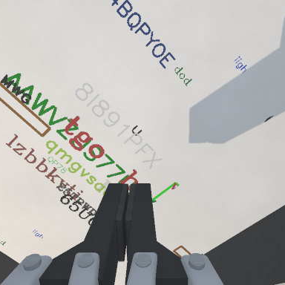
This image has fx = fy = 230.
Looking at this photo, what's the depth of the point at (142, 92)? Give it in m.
0.129 meters.

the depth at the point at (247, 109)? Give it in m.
0.129 meters.

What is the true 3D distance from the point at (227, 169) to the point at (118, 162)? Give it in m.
0.070 meters.

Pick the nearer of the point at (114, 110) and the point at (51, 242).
The point at (114, 110).

